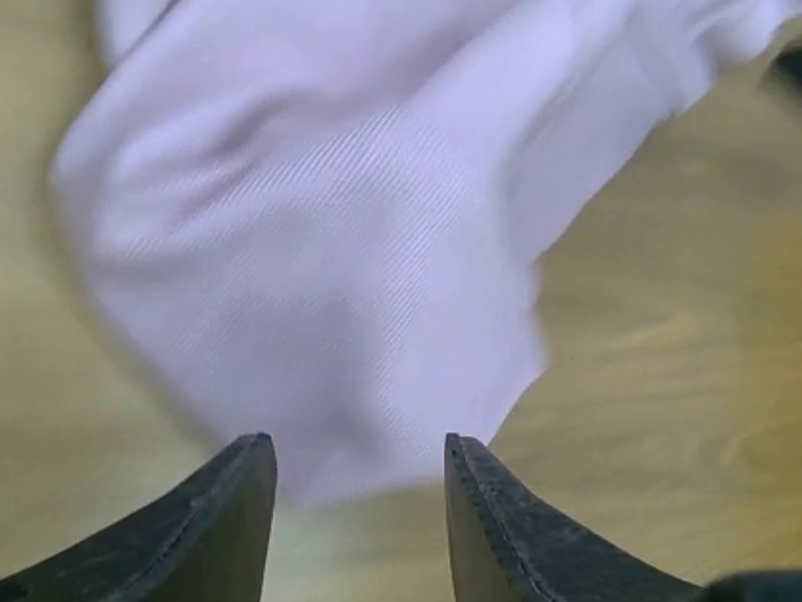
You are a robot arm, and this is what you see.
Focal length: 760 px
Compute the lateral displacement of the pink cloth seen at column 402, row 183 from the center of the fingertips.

Looks like 0.4 inches right.

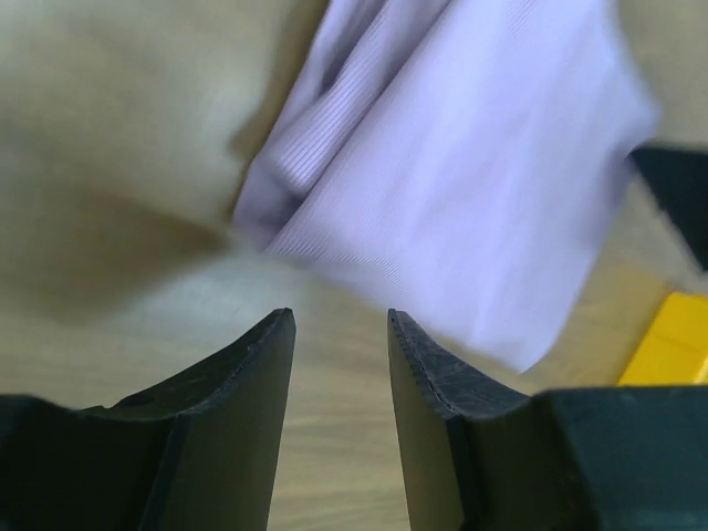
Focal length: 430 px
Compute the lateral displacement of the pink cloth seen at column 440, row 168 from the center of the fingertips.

Looks like 1.7 inches right.

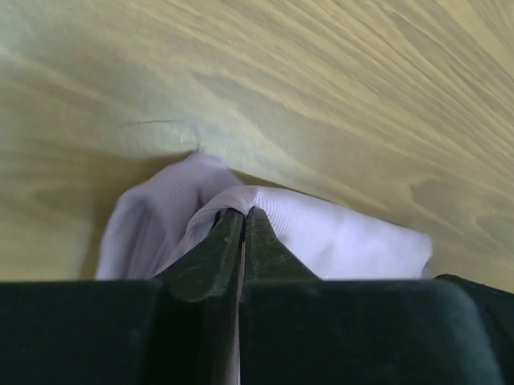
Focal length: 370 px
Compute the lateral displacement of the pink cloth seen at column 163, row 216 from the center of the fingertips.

Looks like 1.6 inches left.

